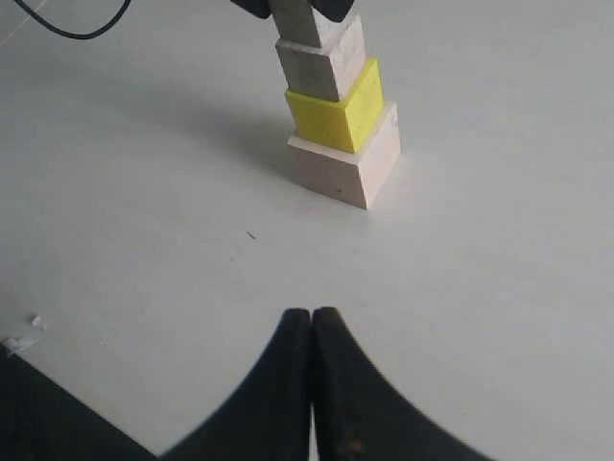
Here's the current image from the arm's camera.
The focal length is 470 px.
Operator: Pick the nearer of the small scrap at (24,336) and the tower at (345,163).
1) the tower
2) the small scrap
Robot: 1) the tower
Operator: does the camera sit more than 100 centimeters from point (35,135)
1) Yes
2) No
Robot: 2) No
